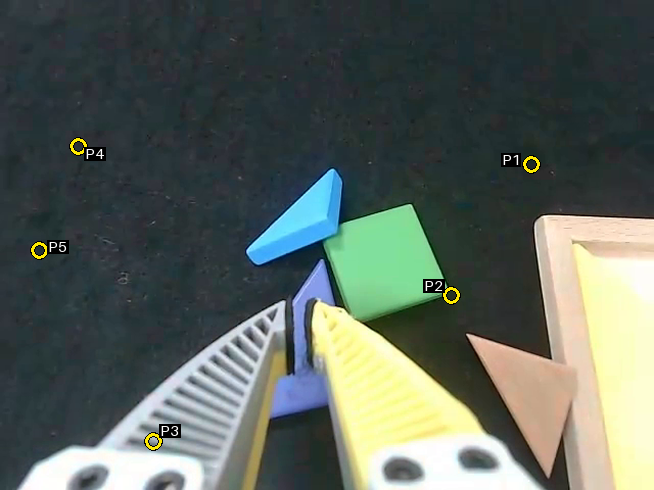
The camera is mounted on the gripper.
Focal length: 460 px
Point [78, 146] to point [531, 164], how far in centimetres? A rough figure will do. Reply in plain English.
That's roughly 18 centimetres.
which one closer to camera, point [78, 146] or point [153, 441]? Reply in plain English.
Point [153, 441] is in front.
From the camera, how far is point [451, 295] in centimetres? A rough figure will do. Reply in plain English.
Maybe 17 centimetres.
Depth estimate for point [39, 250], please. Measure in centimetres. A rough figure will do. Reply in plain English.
17 centimetres, roughly.
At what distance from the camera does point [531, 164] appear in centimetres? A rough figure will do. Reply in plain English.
The camera is 19 centimetres from point [531, 164].
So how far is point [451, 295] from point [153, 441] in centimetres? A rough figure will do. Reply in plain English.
Straight line: 12 centimetres.
